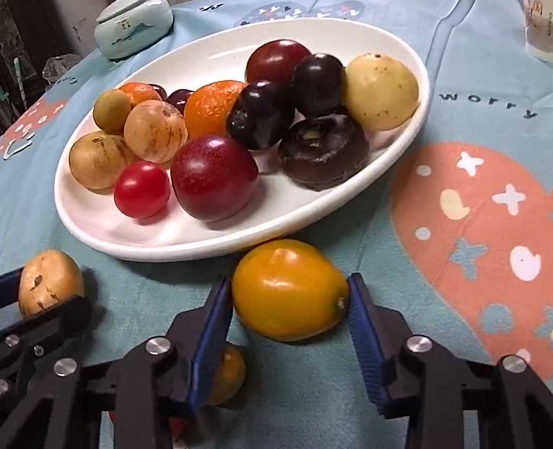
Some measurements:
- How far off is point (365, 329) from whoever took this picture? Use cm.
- 9 cm
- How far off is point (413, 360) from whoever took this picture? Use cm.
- 7 cm
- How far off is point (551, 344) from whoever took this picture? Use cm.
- 9 cm
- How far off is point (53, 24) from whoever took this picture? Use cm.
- 109 cm
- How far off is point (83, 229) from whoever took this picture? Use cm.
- 15 cm
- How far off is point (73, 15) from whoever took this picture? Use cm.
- 110 cm
